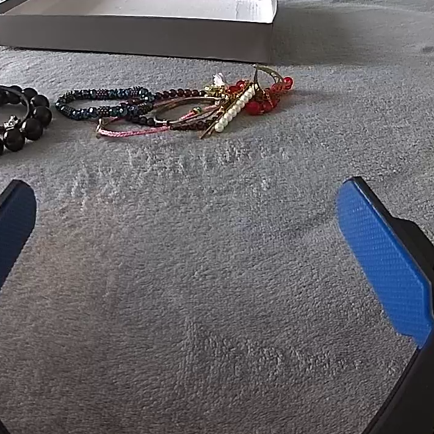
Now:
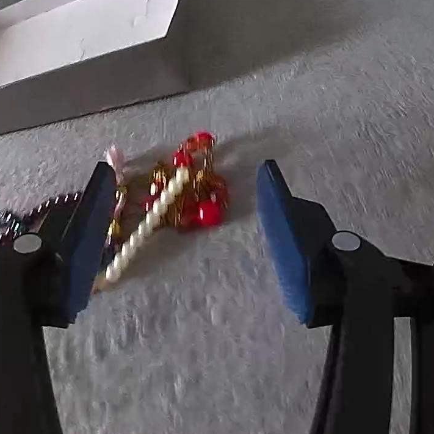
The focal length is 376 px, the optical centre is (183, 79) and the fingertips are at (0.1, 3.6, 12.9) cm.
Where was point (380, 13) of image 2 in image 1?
[390, 61]
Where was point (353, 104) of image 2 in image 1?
[366, 92]
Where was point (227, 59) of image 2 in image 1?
[292, 57]
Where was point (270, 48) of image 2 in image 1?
[320, 58]
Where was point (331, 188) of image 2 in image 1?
[349, 119]
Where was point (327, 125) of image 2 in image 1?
[350, 96]
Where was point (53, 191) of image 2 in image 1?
[171, 88]
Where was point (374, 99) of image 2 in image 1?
[377, 93]
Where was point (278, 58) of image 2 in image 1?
[324, 63]
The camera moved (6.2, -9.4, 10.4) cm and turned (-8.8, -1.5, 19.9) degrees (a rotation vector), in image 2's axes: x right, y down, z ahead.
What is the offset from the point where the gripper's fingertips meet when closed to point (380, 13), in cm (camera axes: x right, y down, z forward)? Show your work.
In image 1: (390, 61)
Lens distortion: too large to triangulate
Estimated depth ≈ 20.5 cm
Right of the camera ≈ 12.1 cm
Down from the camera ≈ -4.1 cm
Offset = (right, down, depth) - fingertips = (12.1, -4.1, 20.5) - (0.1, 3.6, 12.9) = (12.0, -7.7, 7.6) cm
Between the fingers? no
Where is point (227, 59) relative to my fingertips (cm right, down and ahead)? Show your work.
In image 1: (292, 57)
Lens distortion: small
Corrected for the turn = (292, 57) rotated by (8.8, 1.5, -19.9) degrees = (281, -40)
Parallax in y = -40 - 59 = -99 px
Pixels from centre = -40 - 79 = -119 px
Depth = (focal length · move down - pixels from centre · move ahead) / parallax = (376 · (-9.4) - (-119) · 10.4) / (-99) = (-3534.4 - (-1237.6)) / (-99) = -2296.8 / (-99) = 23.2 cm
Right of the camera = (x - centre x) · depth / focal length = (227 - 183) · 23.2 / 376 = 2.7 cm
Down from the camera = (y - centre y) · depth / focal length = (59 - 79) · 23.2 / 376 = -1.2 cm
Offset = (right, down, depth) - fingertips = (2.7, -1.2, 23.2) - (0.1, 3.6, 12.9) = (2.6, -4.8, 10.3) cm
Between the fingers? no
